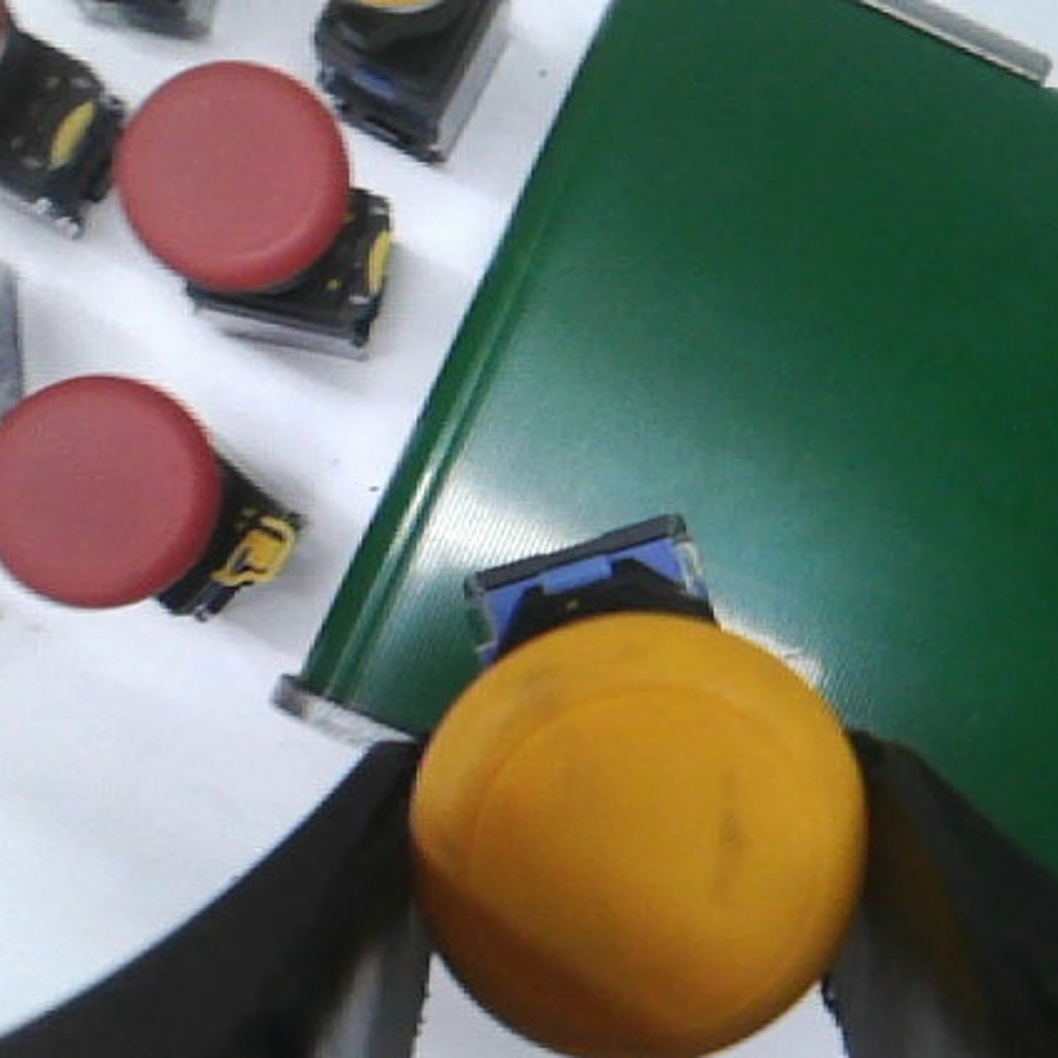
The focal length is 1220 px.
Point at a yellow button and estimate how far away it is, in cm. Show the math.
Pixel: (640, 837)
Edges: (472, 997), (784, 667)
Span in pixels = √((784 − 472)² + (997 − 667)²) = 454 px
Actual span ≈ 3.9 cm
Distance from the camera = focal length × actual span ÷ span in pixels = 1220 × 3.9 ÷ 454 = 10.5 cm
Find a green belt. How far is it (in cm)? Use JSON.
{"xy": [1011, 500], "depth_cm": 22.0}
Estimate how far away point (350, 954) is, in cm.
8.9
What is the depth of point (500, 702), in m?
0.10
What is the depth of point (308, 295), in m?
0.24
